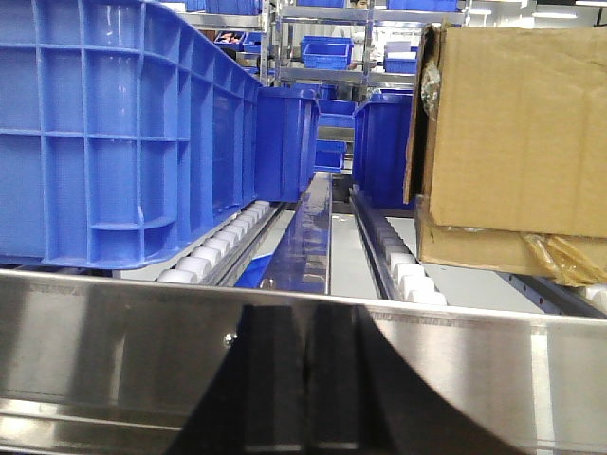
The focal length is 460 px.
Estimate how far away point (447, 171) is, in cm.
36.6
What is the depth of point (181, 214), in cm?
34.0
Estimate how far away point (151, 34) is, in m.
0.28
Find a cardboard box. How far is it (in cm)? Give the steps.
Location: (506, 160)
Edge pixels: (505, 28), (505, 271)
Apparent size = 271 - 28 = 243 px
Real size ≈ 18.9 cm
Depth = focal length · real size / apparent size = 460 · 18.9 / 243 = 35.8 cm
